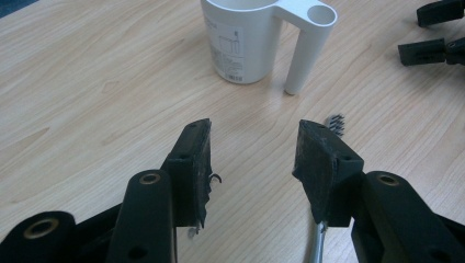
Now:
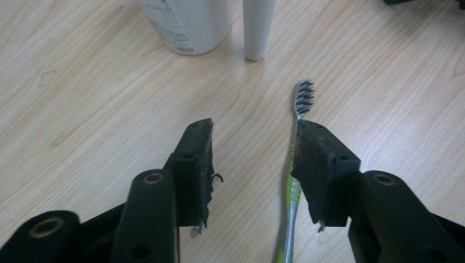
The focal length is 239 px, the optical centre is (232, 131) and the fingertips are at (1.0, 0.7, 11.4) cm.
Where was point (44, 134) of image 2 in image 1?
[98, 132]
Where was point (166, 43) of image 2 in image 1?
[218, 71]
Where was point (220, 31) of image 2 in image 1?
[266, 67]
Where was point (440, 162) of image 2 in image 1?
[459, 202]
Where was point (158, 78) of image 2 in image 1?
[206, 99]
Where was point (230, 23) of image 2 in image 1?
[273, 63]
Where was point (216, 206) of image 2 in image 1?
[248, 217]
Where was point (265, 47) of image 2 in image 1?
[301, 85]
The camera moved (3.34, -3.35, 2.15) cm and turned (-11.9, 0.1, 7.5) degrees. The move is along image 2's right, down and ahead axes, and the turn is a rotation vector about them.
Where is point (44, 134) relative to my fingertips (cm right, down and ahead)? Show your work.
Match in image 1: (98, 132)
Lens distortion: small
With the camera's turn undone = (98, 132) rotated by (11.9, -0.1, -7.5) degrees = (94, 100)
Shift in x = 94 - 44 = 50 px
Pixels from centre = 94 - 232 = -138 px
Depth = (focal length * move right - pixels from centre * move ahead) / shift = (239 * 3.34 - (-138) * 2.15) / 50 = (798.26 - (-296.7)) / 50 = 1094.96 / 50 = 21.9 cm
Right of the camera ~ -17.4 cm
Down from the camera ~ 0.2 cm
Offset = (right, down, depth) - fingertips = (-17.4, 0.2, 21.9) - (1.0, 0.7, 11.4) = (-18.4, -0.5, 10.5) cm
Between the fingers? no
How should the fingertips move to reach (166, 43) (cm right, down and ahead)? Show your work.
Match in image 1: (218, 71)
Lens distortion: small
With the camera's turn undone = (218, 71) rotated by (11.9, -0.1, -7.5) degrees = (205, 17)
Shift in x = 205 - 166 = 39 px
Pixels from centre = 205 - 232 = -27 px
Depth = (focal length * move right - pixels from centre * move ahead) / shift = (239 * 3.34 - (-27) * 2.15) / 39 = (798.26 - (-58.05)) / 39 = 856.31 / 39 = 22.0 cm
Right of the camera = (x - centre x) * depth / focal length = (166 - 232) * 22.0 / 239 = -6.1 cm
Down from the camera = (y - centre y) * depth / focal length = (43 - 131) * 22.0 / 239 = -8.1 cm
Offset = (right, down, depth) - fingertips = (-6.1, -8.1, 22.0) - (1.0, 0.7, 11.4) = (-7.1, -8.8, 10.6) cm
Between the fingers? no
